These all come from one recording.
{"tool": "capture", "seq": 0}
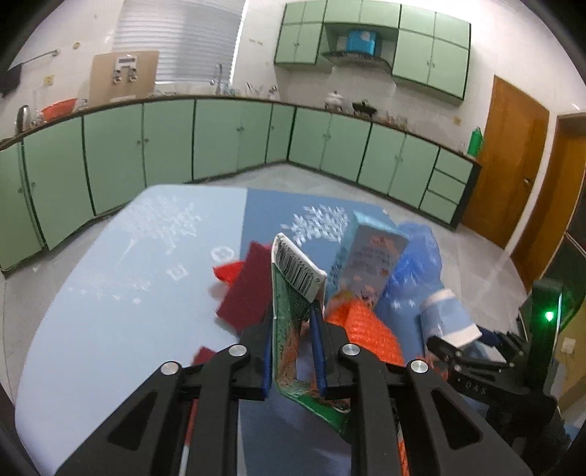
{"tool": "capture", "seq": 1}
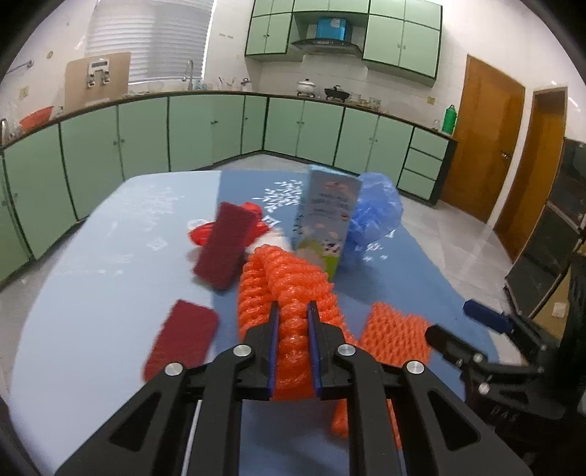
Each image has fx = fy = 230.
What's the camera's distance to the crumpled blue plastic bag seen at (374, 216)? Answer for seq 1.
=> 21.0 centimetres
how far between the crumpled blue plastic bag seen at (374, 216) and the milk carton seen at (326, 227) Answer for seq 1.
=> 4.9 centimetres
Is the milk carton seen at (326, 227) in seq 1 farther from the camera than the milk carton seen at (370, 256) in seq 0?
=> Yes
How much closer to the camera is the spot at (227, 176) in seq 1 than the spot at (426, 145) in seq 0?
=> 122.9 centimetres
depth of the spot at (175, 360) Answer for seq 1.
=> 13.6 centimetres
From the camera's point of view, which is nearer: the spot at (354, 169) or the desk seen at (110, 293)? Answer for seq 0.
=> The desk seen at (110, 293)
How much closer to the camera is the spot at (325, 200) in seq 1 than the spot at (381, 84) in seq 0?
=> 181.7 centimetres
